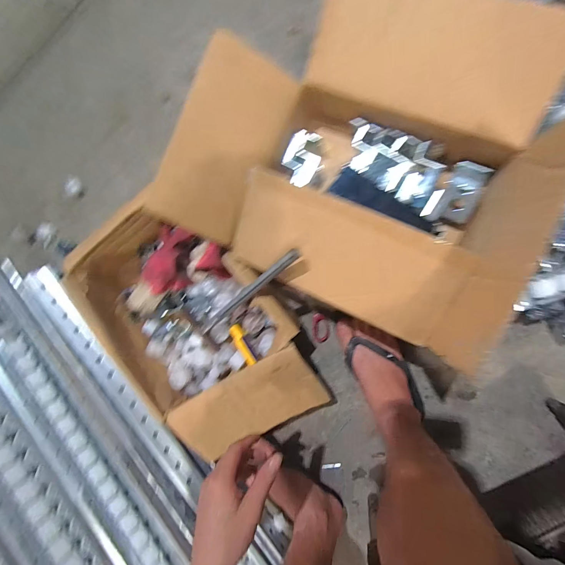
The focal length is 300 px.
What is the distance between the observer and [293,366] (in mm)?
497

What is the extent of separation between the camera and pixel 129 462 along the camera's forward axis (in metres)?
0.56

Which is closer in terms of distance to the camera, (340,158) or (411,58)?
(411,58)

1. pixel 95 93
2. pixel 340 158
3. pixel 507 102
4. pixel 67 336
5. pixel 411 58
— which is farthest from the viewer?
pixel 95 93

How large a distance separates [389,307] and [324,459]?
0.39 metres

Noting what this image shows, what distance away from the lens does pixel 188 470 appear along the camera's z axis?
1.882 ft

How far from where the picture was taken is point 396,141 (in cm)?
44.1

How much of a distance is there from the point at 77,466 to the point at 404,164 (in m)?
0.79

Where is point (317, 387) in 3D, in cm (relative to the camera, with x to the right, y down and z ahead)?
(6.0, 18.1, 51.2)

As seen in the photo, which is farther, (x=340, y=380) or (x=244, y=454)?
(x=340, y=380)

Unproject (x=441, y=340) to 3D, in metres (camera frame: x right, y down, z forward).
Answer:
(0.203, 0.074, 0.381)

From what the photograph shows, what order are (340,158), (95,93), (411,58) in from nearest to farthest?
(411,58) < (340,158) < (95,93)

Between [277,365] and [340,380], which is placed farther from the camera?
[340,380]

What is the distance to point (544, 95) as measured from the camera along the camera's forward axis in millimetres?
349

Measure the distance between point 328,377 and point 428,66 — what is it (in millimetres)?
528

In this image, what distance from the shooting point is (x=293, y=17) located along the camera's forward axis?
60.5 cm

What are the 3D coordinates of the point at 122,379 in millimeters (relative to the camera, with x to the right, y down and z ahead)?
(-314, 191, 585)

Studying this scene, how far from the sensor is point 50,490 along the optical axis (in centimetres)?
54.5

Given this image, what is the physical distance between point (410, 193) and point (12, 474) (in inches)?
32.34

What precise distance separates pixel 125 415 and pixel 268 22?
0.84m

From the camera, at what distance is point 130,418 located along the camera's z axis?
57.3 centimetres

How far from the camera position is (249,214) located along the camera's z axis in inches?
17.31

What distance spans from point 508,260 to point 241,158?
0.38 m
